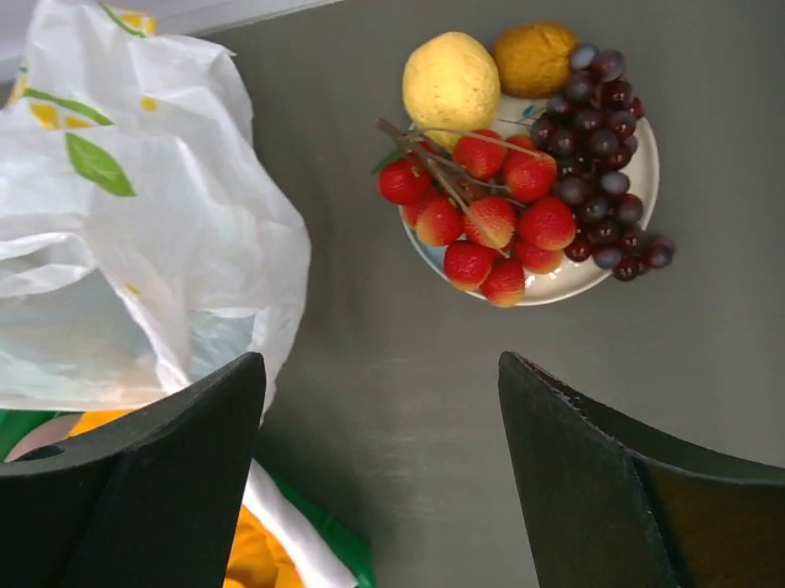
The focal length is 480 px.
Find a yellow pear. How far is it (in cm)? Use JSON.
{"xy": [451, 83], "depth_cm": 34.3}
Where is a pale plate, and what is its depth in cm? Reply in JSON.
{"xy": [577, 279], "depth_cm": 39.0}
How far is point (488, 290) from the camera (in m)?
0.375
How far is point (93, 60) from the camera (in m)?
0.347
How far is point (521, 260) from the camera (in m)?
0.367
